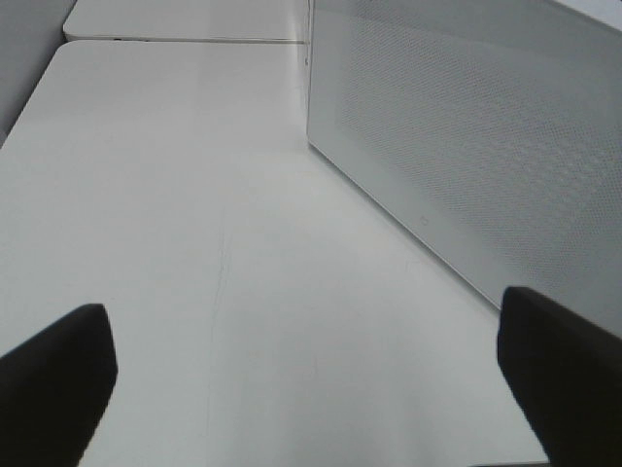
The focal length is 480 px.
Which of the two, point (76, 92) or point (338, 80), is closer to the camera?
point (338, 80)

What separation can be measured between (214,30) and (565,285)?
1.890 feet

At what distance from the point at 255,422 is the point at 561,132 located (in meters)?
0.274

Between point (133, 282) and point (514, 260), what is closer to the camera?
point (514, 260)

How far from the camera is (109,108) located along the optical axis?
57.7 centimetres

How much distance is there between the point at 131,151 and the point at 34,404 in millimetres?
472

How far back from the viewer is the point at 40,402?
0.090 meters

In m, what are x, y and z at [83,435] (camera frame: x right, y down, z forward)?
(-0.049, 0.048, 0.105)

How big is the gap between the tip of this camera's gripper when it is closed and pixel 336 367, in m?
0.263

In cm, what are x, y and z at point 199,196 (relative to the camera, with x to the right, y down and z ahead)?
(-11.0, -1.6, 48.4)

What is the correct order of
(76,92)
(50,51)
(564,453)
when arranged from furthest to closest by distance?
(50,51) → (76,92) → (564,453)

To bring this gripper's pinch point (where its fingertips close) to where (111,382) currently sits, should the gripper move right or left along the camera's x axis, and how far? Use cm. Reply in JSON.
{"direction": "left", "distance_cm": 4.9}

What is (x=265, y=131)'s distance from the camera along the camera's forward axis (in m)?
0.551

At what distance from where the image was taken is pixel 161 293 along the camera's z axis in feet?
1.340

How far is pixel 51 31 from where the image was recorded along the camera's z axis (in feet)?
2.170

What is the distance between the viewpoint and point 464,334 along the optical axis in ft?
1.273

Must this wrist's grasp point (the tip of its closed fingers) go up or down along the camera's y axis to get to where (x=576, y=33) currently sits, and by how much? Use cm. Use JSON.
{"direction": "up", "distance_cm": 12.5}

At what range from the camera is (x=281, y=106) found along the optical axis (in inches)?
22.95

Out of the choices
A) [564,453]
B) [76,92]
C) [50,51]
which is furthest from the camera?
[50,51]

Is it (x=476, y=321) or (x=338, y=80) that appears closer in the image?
(x=476, y=321)

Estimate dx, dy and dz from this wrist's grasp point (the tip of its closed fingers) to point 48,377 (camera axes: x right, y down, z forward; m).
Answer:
(-0.050, 0.000, -0.028)

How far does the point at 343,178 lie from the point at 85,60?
39.8 cm

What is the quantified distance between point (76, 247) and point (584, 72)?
41.6 cm

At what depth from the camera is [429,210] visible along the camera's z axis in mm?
416

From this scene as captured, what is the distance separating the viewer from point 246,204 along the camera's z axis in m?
0.477

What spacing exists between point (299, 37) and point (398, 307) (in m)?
0.446

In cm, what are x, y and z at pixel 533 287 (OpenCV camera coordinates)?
(16.4, 5.5, 35.3)
